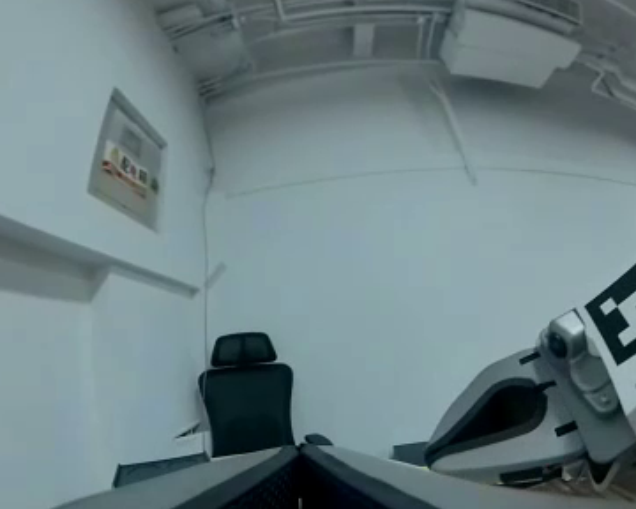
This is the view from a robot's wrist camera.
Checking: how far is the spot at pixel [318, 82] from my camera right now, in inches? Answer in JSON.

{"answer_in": 81}

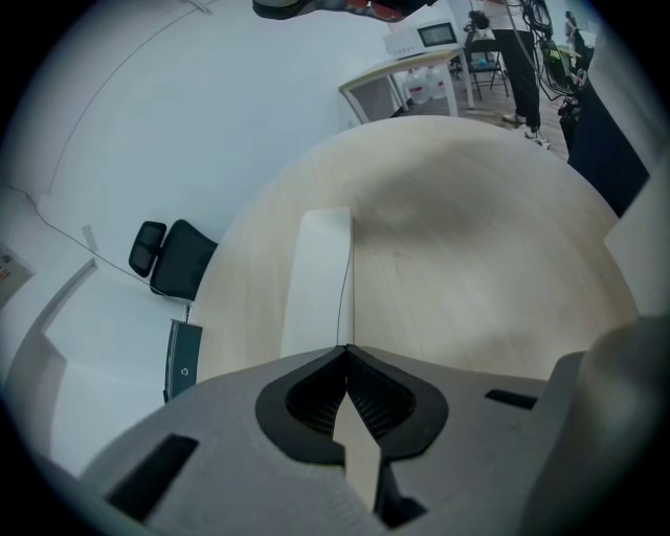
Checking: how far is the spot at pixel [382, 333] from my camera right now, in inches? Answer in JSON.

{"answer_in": 4}

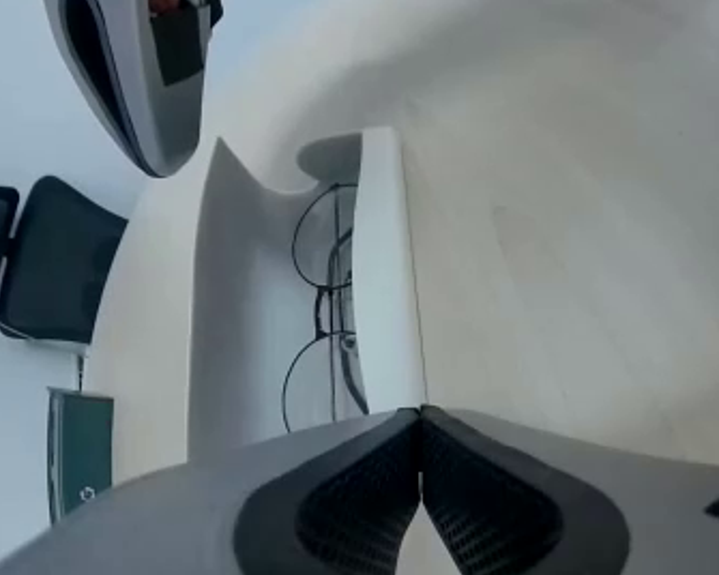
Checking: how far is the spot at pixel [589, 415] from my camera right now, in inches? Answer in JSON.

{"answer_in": 3}

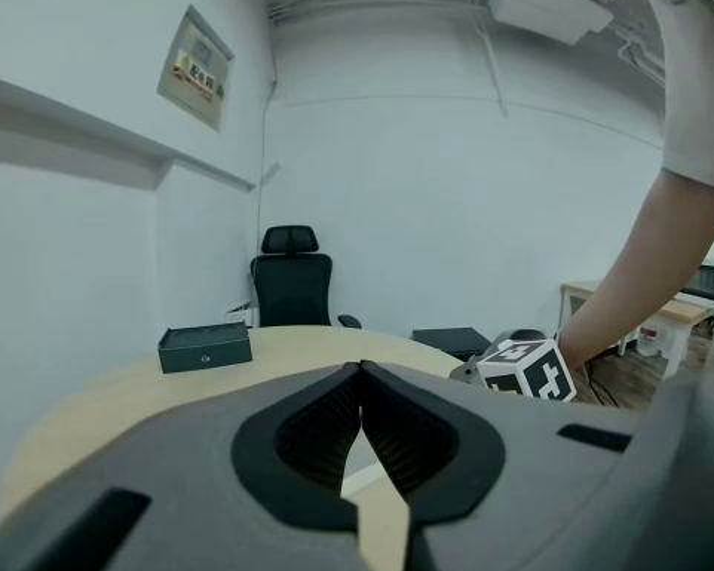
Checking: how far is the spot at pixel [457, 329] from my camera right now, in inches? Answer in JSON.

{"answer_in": 56}

